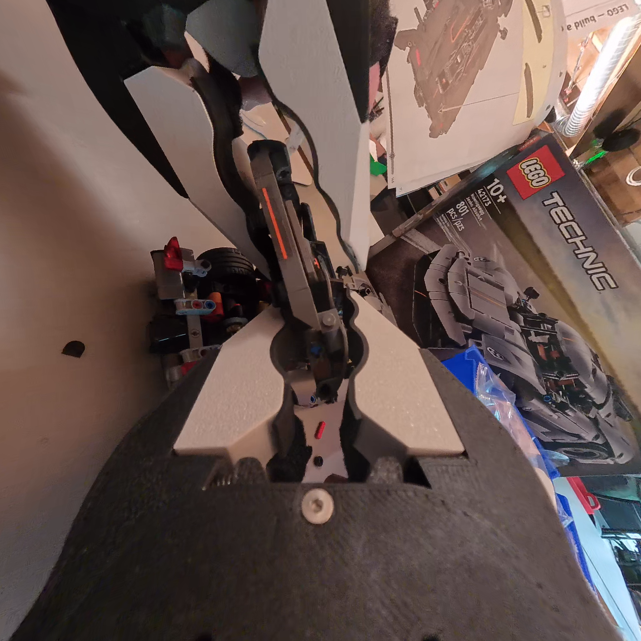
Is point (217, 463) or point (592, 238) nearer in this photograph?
point (217, 463)

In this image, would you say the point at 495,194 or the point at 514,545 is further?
the point at 495,194

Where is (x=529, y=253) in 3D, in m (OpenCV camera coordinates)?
(0.247, -0.079, 0.318)

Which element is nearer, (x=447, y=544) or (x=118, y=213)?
(x=447, y=544)

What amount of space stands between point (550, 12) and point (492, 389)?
35.8 centimetres

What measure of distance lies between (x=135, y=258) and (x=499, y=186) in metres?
0.387

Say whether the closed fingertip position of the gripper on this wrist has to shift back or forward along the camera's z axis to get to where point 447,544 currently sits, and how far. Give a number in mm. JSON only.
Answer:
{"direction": "back", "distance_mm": 108}

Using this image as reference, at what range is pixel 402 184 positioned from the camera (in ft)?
0.911

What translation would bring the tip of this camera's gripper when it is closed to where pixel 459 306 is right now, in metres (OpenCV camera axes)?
(0.193, -0.004, 0.221)

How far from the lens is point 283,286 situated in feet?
0.349

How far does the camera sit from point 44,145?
17.8cm

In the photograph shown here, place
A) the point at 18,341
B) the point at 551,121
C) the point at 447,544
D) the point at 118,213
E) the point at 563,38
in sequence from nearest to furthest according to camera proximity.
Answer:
the point at 447,544 < the point at 18,341 < the point at 118,213 < the point at 563,38 < the point at 551,121

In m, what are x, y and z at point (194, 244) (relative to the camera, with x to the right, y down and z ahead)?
(-0.107, -0.065, 0.228)

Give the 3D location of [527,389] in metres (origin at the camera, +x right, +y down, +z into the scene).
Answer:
(0.267, 0.089, 0.347)

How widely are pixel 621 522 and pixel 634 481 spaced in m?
0.424

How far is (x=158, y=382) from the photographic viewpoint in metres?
0.167

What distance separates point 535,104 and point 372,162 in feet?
5.705

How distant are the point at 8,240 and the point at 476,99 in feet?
1.236

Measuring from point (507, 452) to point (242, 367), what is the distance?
7.4 cm

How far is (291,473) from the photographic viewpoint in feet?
0.649

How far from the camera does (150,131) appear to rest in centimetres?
10.2

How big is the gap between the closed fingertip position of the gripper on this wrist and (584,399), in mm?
366

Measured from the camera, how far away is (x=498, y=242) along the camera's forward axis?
33.3 cm

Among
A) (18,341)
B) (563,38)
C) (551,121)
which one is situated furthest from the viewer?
(551,121)

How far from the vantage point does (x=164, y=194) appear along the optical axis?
0.229 meters

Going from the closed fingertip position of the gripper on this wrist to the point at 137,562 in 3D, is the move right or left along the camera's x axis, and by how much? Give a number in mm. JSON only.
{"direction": "left", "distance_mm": 30}

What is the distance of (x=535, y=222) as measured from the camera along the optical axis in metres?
0.309
